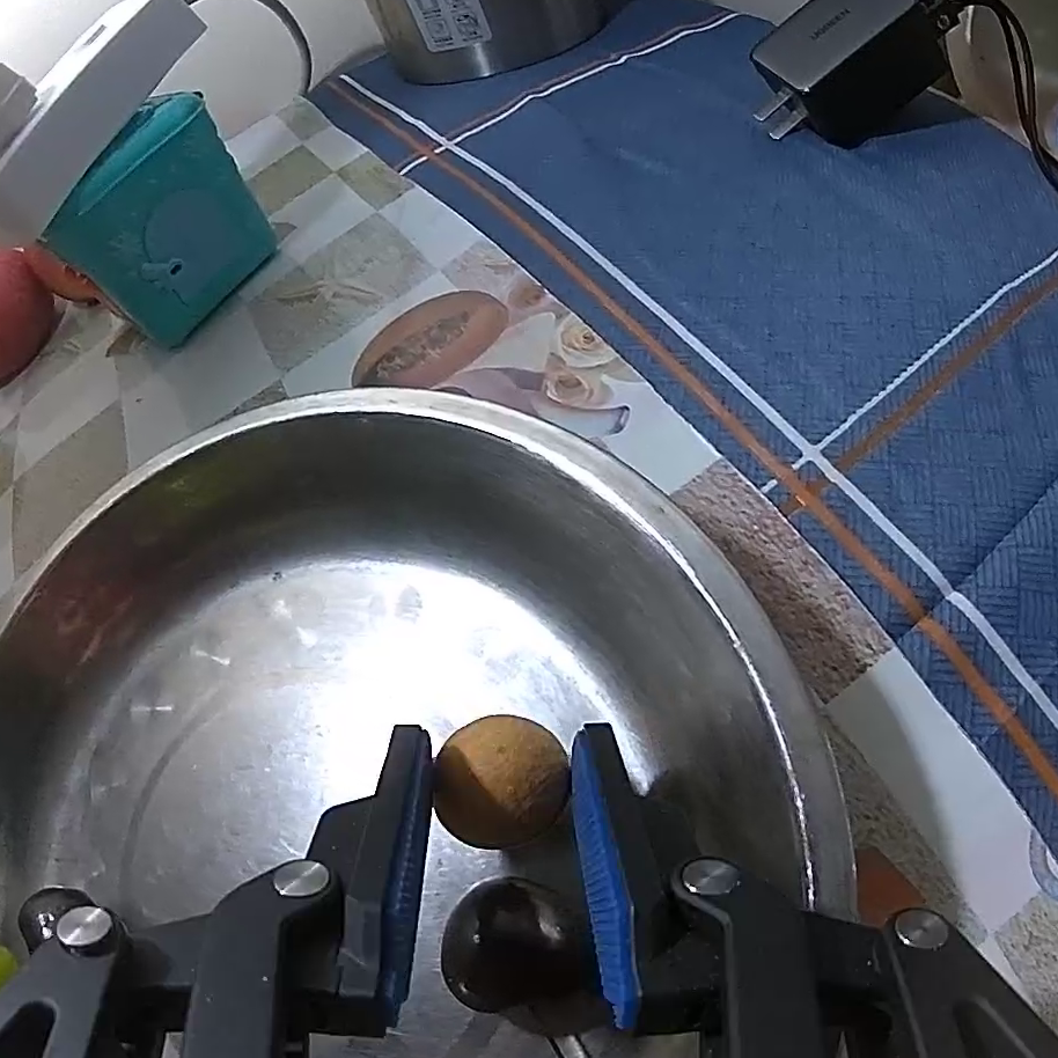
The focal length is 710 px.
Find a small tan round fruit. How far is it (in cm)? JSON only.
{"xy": [499, 781], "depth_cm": 12.5}
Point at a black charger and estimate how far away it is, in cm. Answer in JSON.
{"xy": [850, 51], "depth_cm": 17.5}
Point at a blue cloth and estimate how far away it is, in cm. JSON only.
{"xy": [901, 323], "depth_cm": 16.7}
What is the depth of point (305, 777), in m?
0.16
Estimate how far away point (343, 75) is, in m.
0.37
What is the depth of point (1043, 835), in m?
0.10
